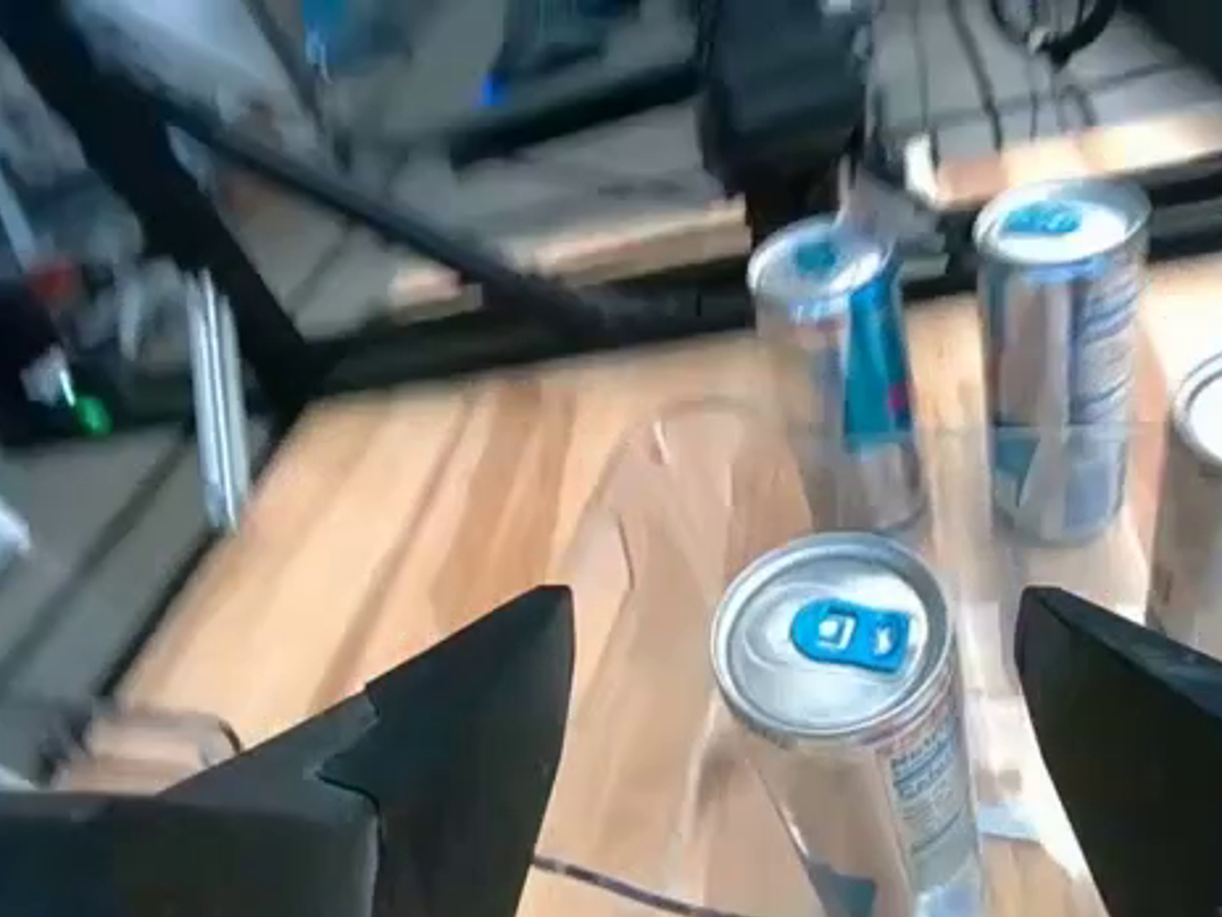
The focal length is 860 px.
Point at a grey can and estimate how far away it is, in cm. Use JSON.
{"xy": [1057, 233], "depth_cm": 27.7}
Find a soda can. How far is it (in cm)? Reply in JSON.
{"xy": [836, 636], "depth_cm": 18.2}
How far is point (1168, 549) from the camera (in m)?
0.222
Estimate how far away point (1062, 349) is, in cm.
28.9
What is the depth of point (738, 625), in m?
0.190
